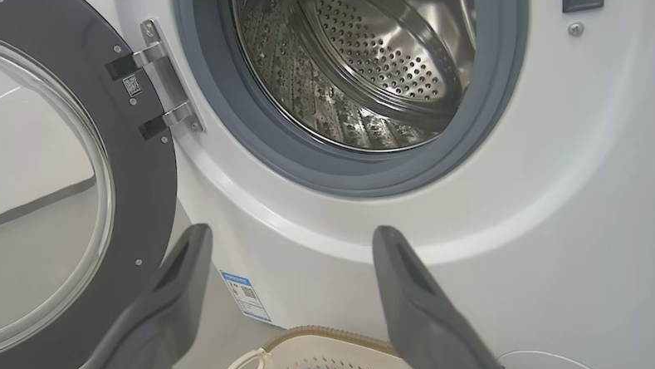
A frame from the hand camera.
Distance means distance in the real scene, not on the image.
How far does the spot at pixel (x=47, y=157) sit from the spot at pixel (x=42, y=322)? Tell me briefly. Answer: Around 18.8 cm, point to point.
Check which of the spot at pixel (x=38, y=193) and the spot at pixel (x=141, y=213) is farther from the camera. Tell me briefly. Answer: Looks like the spot at pixel (x=141, y=213).
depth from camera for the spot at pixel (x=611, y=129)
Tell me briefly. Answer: Depth: 28.9 cm.
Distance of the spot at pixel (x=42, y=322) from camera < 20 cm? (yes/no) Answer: No
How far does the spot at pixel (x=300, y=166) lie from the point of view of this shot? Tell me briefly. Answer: Maybe 46.9 cm.
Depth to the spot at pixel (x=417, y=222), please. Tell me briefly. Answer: Estimated at 42.7 cm.
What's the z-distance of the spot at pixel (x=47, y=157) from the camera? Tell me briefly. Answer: 40.4 cm from the camera.
